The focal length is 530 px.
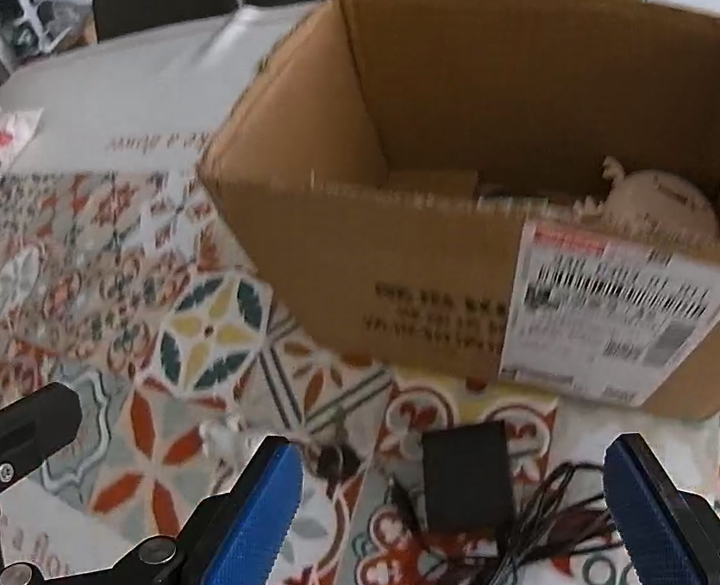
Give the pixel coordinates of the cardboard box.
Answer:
[531,205]

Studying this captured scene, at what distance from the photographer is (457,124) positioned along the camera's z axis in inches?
12.40

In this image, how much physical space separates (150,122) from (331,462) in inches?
17.35

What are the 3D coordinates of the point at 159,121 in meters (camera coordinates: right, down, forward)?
(-0.222, -0.183, 0.530)

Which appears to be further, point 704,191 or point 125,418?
point 125,418

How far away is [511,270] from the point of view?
17.5cm

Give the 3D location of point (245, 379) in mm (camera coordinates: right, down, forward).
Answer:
(-73, 53, 325)

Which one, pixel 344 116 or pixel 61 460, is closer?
pixel 344 116

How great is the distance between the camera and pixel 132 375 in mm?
351

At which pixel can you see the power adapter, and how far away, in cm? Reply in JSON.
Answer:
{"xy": [466, 477], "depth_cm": 22.5}

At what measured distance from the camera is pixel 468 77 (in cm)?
28.0

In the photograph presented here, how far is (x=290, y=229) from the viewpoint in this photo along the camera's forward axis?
206mm

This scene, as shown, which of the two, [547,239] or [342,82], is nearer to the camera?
[547,239]

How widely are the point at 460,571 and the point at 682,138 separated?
0.858 ft

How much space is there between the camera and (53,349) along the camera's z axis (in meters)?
0.39

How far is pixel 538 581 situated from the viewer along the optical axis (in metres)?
0.22

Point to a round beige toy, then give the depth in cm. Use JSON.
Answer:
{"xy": [660, 210], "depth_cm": 25.0}

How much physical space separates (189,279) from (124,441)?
0.416 ft

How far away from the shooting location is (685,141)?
24.9 cm
